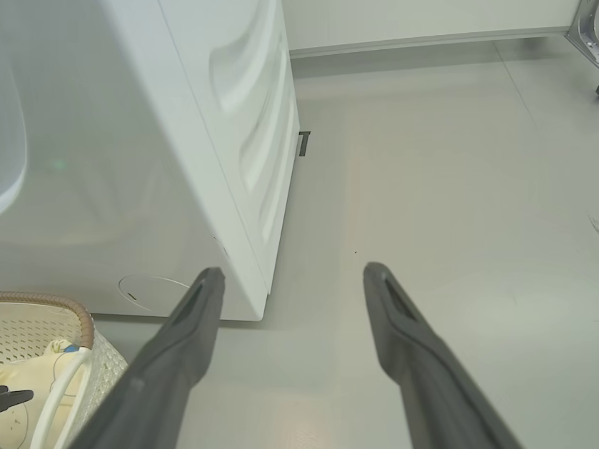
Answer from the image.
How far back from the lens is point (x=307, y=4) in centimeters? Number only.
76.8

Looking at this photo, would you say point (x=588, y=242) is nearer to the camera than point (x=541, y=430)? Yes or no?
no

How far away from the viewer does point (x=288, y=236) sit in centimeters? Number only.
57.8

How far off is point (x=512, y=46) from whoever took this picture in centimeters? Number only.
87.8

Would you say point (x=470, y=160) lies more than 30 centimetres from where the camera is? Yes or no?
yes

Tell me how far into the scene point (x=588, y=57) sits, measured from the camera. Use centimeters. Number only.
70.4

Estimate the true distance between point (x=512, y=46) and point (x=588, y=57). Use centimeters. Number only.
21.0

